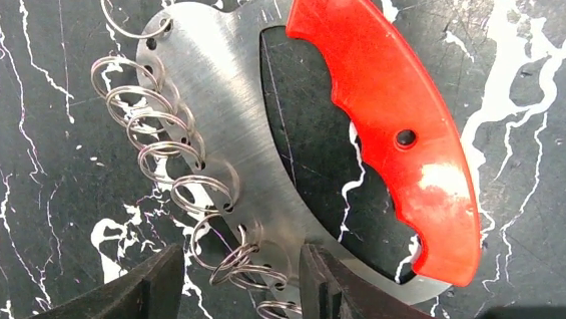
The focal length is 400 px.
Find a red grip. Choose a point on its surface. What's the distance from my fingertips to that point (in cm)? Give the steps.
Where the fingertips would meet: pixel (240, 250), depth ~ 14.9 cm
Red grip: pixel (383, 86), depth ~ 12.1 cm
Ahead = object depth - fingertip depth = 12.1 - 14.9 = -2.8 cm
Right of the fingertips ~ 4.5 cm
Down from the fingertips ~ -5.3 cm
Total distance = sqrt(ahead**2 + right**2 + down**2) = sqrt((-2.8)**2 + 4.5**2 + (-5.3)**2) = 7.5 cm
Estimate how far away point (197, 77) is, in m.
0.140
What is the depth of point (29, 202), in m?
0.186
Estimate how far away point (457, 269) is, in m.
0.139
